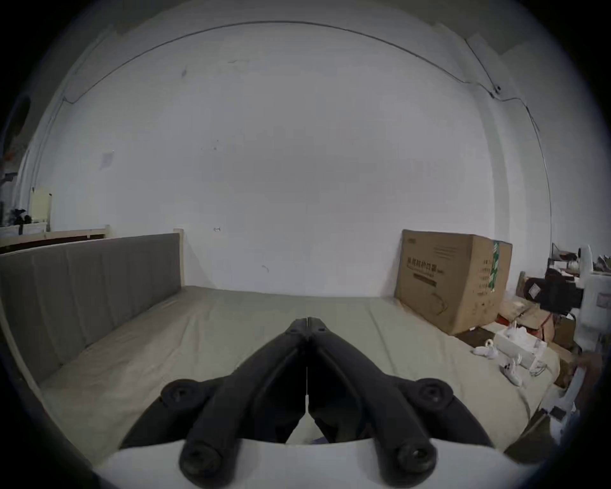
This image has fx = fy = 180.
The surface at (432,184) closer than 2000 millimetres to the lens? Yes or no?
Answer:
Yes
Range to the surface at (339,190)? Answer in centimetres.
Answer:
111.0 centimetres
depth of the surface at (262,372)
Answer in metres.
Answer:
0.061 metres
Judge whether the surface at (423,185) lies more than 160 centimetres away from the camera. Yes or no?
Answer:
No
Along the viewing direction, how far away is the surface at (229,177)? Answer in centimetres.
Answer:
104.0 centimetres
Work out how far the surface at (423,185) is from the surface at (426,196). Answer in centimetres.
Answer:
9.3 centimetres
